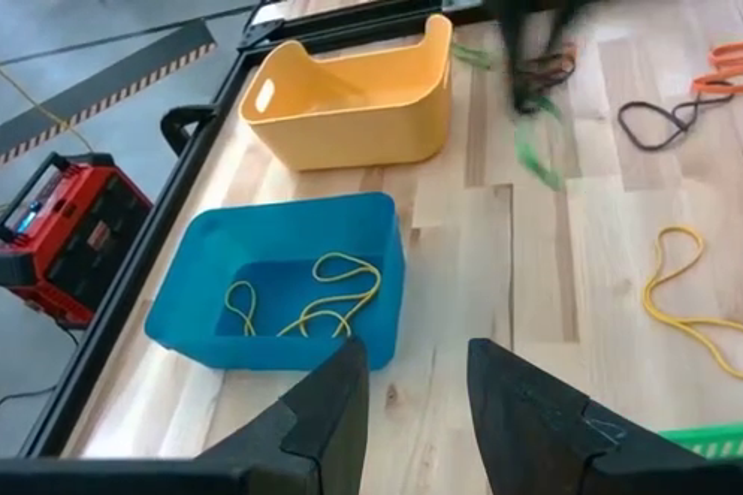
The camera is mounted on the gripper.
Question: is the robot's hand on the left or right of the yellow basket located at 349,111 in this shot?
Answer: right

Question: Does the blue basket located at 256,244 need to move down or up in the image so that it reaches the yellow basket located at 349,111?
Answer: up

Question: To open up space between the gripper and the blue basket located at 256,244, which way should the gripper move sideways?
Answer: right

Question: Does a forward translation of 0.2 m carry the gripper's fingertips past the point level with the yellow basket located at 349,111? Answer yes or no.
Answer: no

